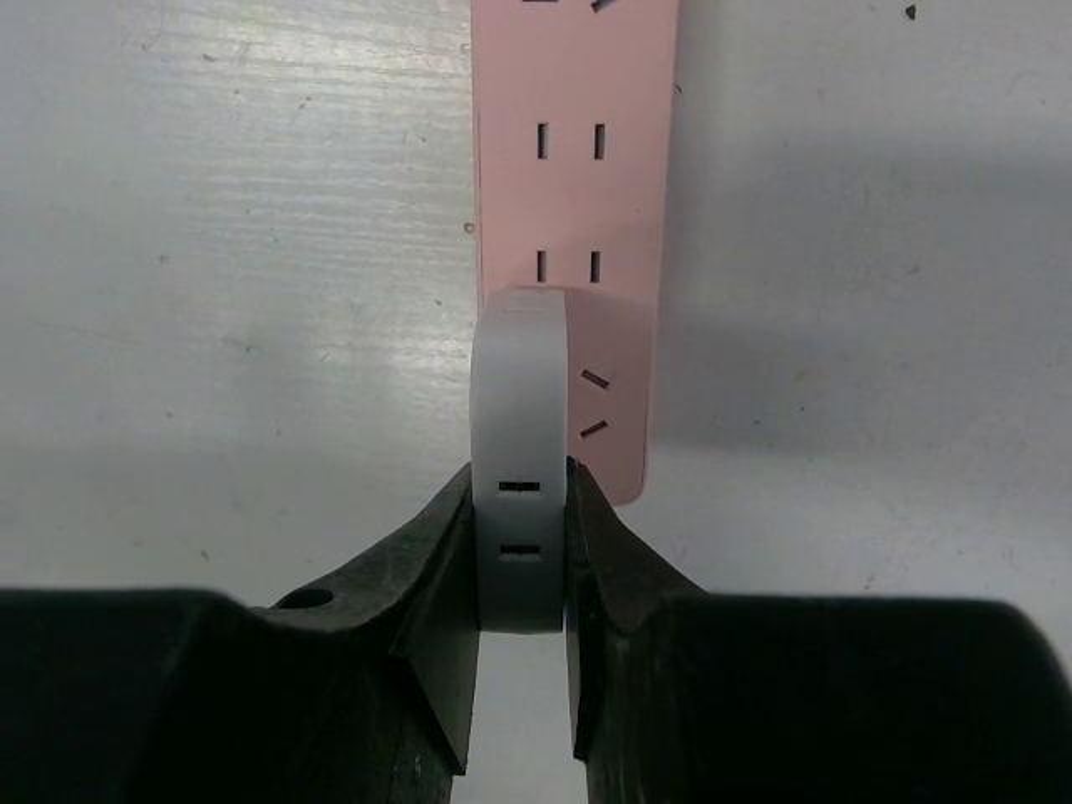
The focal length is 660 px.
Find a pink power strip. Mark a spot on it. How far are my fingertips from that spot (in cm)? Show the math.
Where the fingertips would meet: pixel (525, 480), depth: about 14.9 cm
Pink power strip: pixel (572, 74), depth: about 14.2 cm
Forward = object depth - fingertip depth = 14.2 - 14.9 = -0.7 cm
Right of the fingertips: about 1.0 cm
Down from the fingertips: about -8.9 cm
Distance = sqrt(forward^2 + right^2 + down^2) = sqrt((-0.7)^2 + 1.0^2 + (-8.9)^2) = 9.0 cm
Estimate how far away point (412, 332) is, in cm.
19.2
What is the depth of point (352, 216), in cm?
18.1
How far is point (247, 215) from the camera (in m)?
0.181
